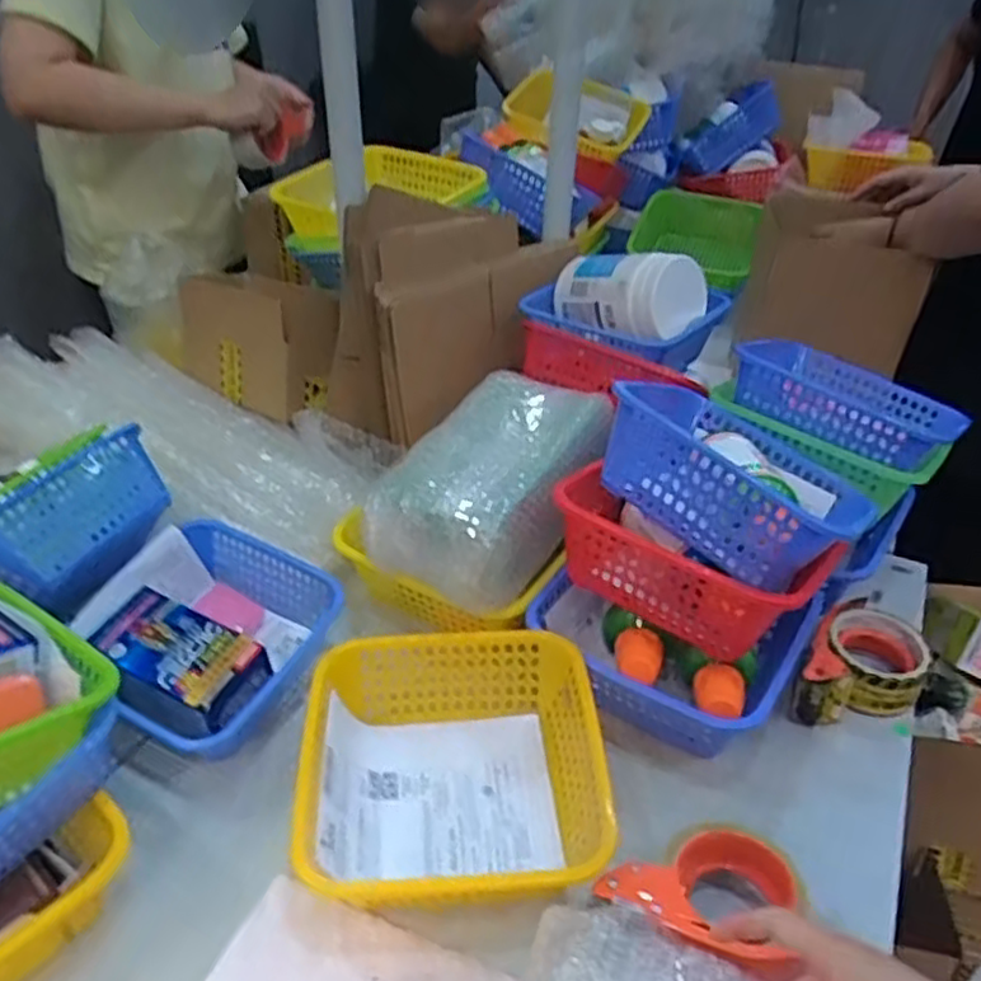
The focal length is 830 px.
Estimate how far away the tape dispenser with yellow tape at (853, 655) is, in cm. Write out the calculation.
Endpoints: (804, 662), (931, 662)
Actual size ≈ 11.9 cm
Apparent size = 931 - 804 = 127 px
Distance = focal length × actual size / apparent size = 830 × 11.9 / 127 = 77.8 cm
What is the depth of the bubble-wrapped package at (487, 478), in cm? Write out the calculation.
Endpoints: (560, 387), (451, 603)
Actual size ≈ 23.8 cm
Apparent size = √((560 - 451)² + (603 - 387)²) = 242 px
Distance = focal length × actual size / apparent size = 830 × 23.8 / 242 = 81.6 cm
